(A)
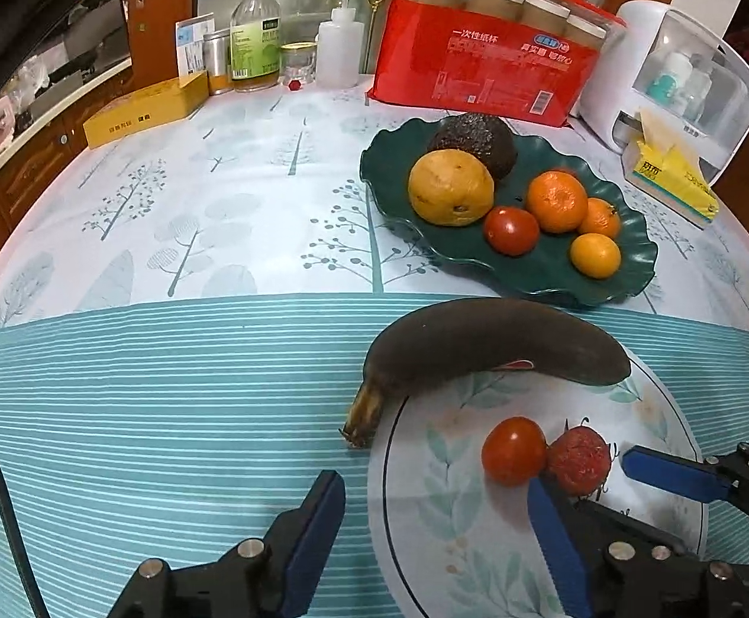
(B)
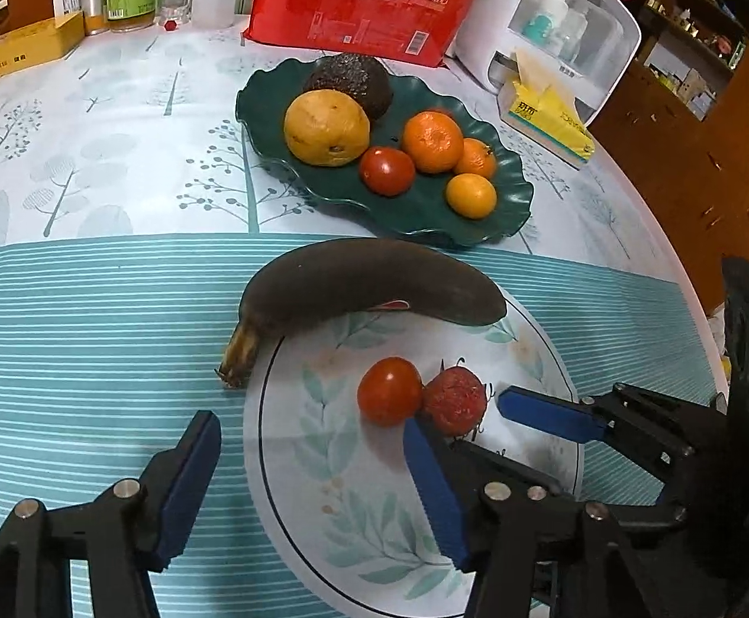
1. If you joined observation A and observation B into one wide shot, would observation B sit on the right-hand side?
yes
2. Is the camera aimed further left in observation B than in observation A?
no
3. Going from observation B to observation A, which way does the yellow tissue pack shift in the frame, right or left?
right
